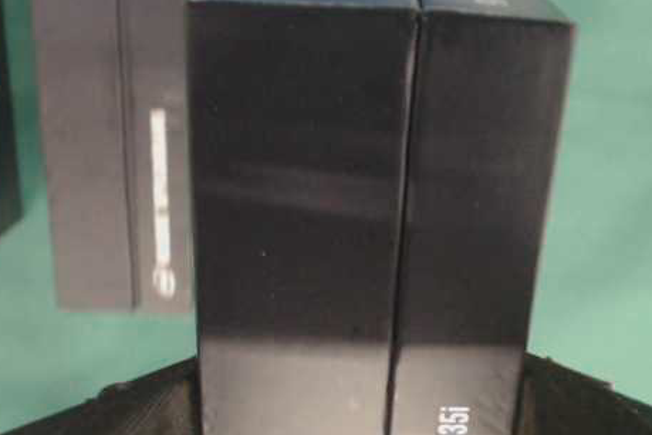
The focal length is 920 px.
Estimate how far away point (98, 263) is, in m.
0.364
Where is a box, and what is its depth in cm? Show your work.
Location: (372, 279)
Opposite edges: (198, 323), (529, 323)
Apparent size = 529 - 198 = 331 px
Actual size: about 4.9 cm
Distance = focal length * actual size / apparent size = 920 * 4.9 / 331 = 13.6 cm
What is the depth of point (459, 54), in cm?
11.8
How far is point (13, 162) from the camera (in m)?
0.435
